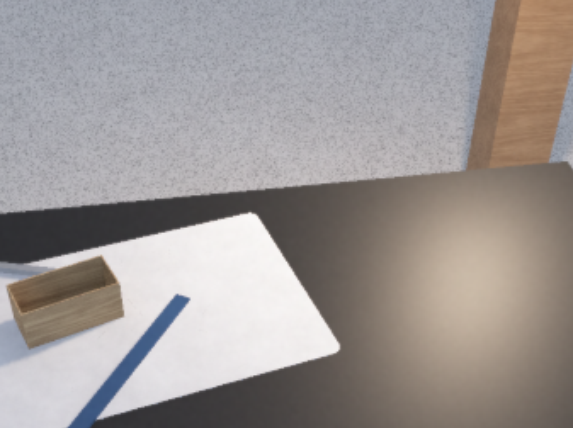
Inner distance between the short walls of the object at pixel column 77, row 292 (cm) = 11.4
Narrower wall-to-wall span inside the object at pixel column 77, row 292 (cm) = 5.6
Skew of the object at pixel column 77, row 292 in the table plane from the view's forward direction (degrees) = 60
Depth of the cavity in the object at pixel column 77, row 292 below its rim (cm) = 5.2
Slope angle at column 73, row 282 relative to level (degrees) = 90
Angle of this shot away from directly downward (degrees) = 54
